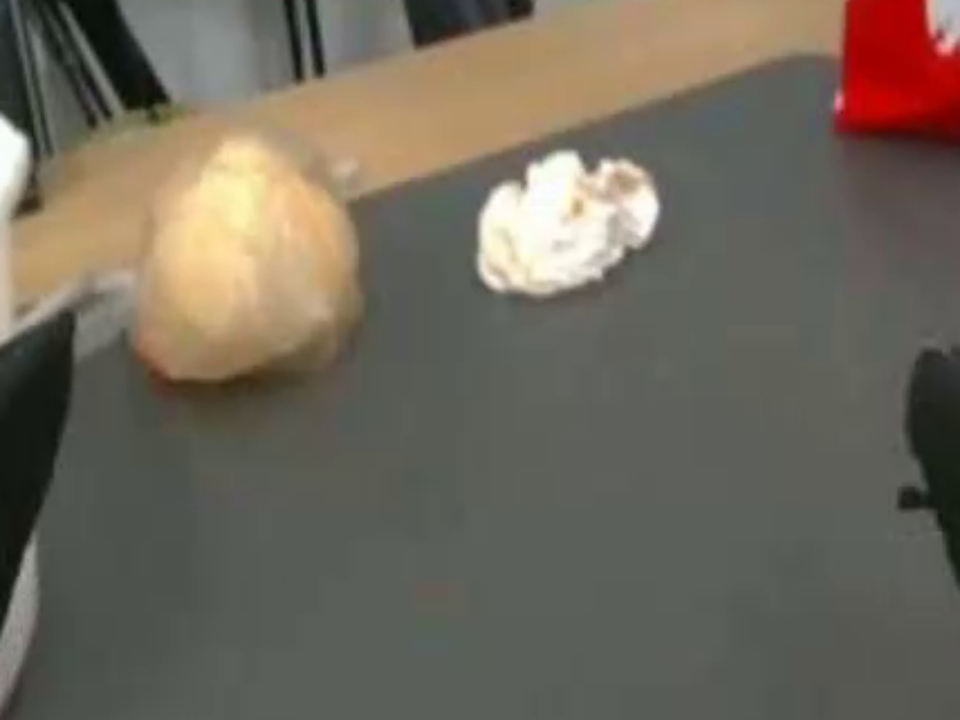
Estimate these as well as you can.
Lengthwise, the white tissue at (557, 229) comes in at around 6.7 centimeters.
The distance between the lens and the white tissue at (557, 229) is 38.6 centimeters.
